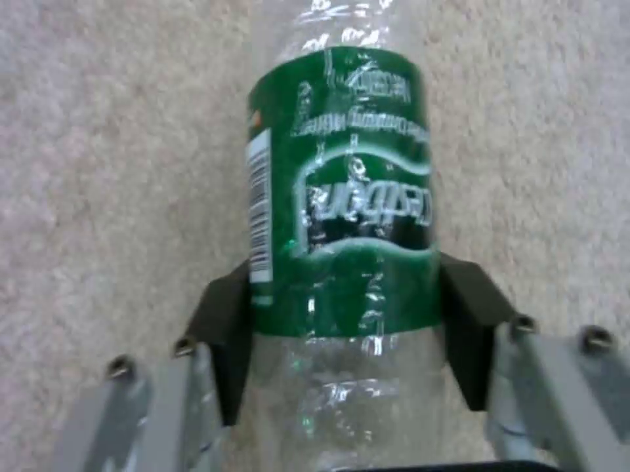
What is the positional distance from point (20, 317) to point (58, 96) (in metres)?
0.067

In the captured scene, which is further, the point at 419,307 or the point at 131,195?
the point at 131,195

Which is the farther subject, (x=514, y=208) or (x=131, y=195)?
(x=514, y=208)

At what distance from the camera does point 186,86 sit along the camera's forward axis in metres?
0.140

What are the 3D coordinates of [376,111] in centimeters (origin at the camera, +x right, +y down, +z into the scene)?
(1.7, -2.5, 8.9)

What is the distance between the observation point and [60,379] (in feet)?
0.380

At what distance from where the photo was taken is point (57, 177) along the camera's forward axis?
0.415 ft

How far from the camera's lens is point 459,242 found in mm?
148

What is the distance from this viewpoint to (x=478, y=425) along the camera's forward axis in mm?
135

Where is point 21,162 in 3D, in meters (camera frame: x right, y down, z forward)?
(-0.114, -0.021, 0.126)

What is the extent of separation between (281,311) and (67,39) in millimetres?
131

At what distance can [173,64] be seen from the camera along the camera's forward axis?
0.462 ft

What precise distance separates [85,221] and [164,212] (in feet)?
0.096

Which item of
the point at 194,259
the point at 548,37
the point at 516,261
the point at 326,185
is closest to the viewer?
the point at 326,185

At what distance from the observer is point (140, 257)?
0.414ft

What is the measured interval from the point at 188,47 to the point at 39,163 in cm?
6.9

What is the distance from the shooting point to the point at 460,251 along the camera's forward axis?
0.147 m

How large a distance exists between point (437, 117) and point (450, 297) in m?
0.081

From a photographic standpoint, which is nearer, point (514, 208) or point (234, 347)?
point (234, 347)

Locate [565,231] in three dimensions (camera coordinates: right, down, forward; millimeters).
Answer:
(122, -1, 157)

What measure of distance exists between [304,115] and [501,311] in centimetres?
6.8

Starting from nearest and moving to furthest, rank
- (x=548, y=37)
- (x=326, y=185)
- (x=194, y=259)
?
1. (x=326, y=185)
2. (x=194, y=259)
3. (x=548, y=37)

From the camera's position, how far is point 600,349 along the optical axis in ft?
0.232
